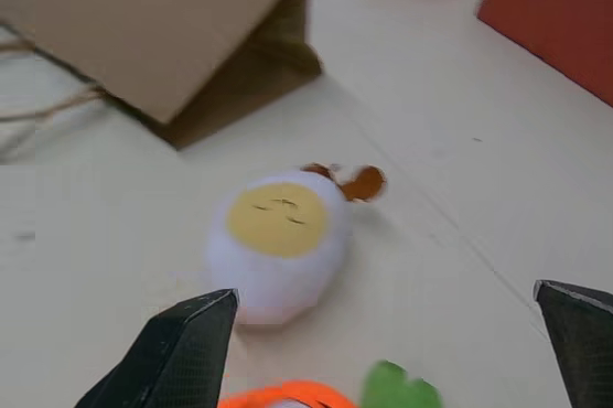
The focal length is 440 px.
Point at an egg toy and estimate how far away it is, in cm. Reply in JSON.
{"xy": [278, 239], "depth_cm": 20.3}
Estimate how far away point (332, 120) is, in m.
0.327
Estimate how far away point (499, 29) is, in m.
0.518
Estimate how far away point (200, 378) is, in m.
0.078
